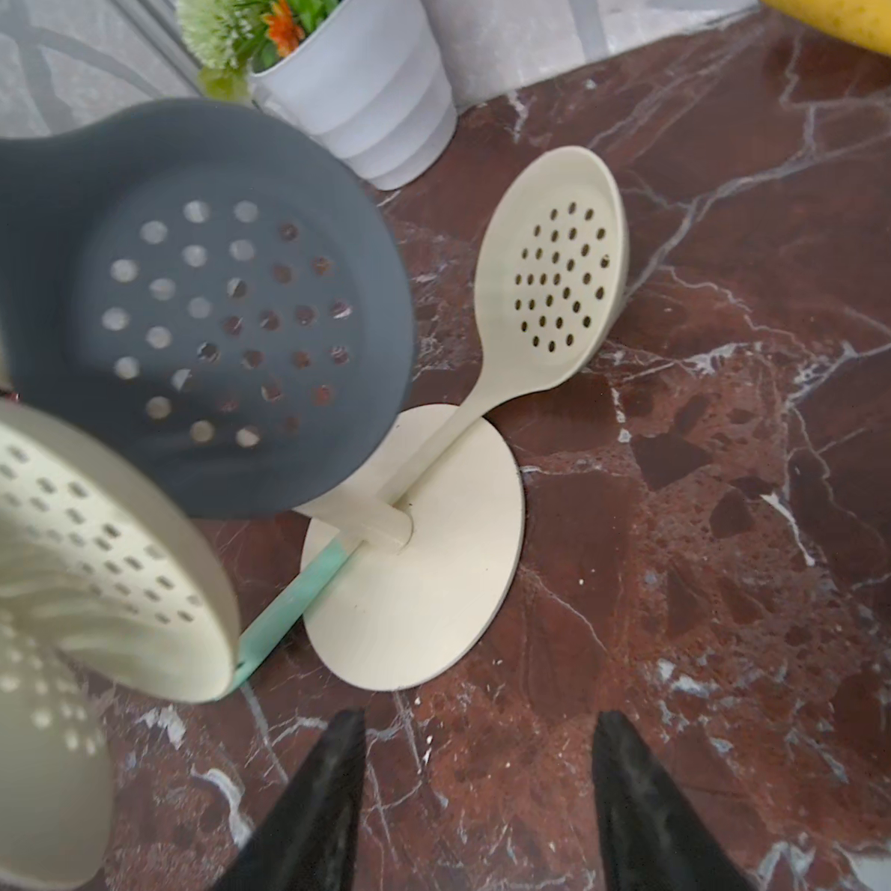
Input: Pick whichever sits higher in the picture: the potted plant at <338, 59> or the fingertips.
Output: the potted plant at <338, 59>
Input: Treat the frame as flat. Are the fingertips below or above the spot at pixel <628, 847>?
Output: above
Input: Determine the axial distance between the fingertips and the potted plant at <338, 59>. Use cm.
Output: 33 centimeters
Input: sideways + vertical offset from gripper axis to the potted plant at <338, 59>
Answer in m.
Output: 0.09 meters to the left and 0.15 meters up
